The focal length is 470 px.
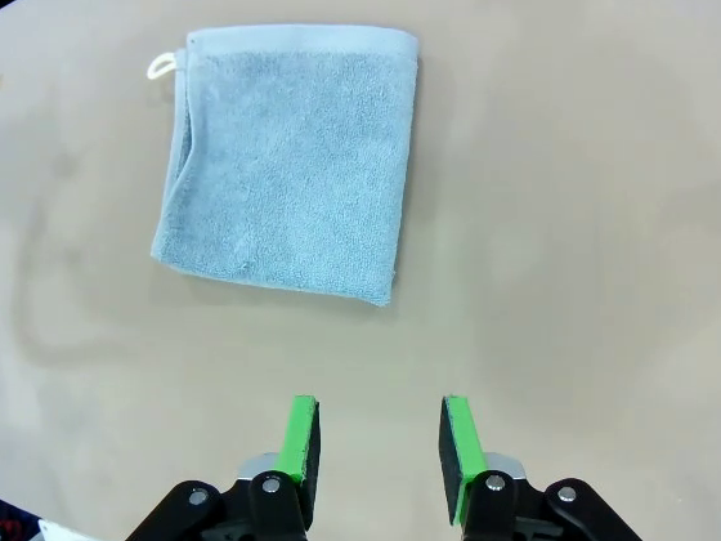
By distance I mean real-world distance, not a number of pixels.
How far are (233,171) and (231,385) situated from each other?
16.3 centimetres

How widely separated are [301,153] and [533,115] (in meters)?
0.162

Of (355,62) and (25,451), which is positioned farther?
(25,451)

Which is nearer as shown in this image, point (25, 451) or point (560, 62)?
point (560, 62)

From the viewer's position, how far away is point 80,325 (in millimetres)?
371

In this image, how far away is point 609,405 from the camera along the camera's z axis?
0.986ft

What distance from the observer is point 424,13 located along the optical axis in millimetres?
295

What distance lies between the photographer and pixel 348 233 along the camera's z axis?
318 mm

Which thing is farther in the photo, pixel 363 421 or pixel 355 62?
pixel 363 421

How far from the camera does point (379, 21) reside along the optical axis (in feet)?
0.986

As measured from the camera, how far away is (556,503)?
3.40 inches

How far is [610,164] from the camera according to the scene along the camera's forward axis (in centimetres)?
28.4

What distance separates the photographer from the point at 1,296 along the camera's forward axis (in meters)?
0.391

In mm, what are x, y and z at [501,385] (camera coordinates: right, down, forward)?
(99, 81, 313)

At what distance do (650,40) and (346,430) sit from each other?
373mm

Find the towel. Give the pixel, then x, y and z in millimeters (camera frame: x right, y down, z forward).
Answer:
(294, 156), at (-47, -80, 321)

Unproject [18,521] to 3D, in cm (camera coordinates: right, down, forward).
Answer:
(-145.6, 102.9, 137.9)

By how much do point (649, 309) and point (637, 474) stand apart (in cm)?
13.5
